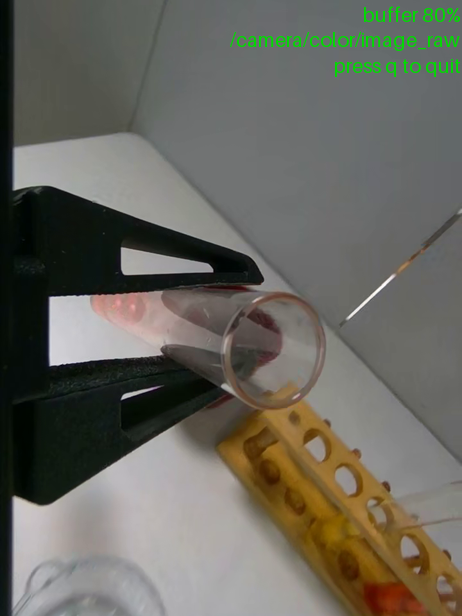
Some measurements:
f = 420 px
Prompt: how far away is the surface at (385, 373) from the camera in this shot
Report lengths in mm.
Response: About 480 millimeters.

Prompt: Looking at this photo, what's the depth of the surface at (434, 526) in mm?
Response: About 402 millimeters.

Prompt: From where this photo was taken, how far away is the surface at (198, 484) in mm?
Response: About 335 millimeters.

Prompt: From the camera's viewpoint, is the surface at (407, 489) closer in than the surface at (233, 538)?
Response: No.

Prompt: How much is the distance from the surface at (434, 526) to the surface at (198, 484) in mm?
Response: About 239 millimeters.

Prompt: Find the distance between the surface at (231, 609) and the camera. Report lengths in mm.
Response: About 296 millimeters.

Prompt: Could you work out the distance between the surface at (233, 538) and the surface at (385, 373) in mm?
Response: About 255 millimeters.

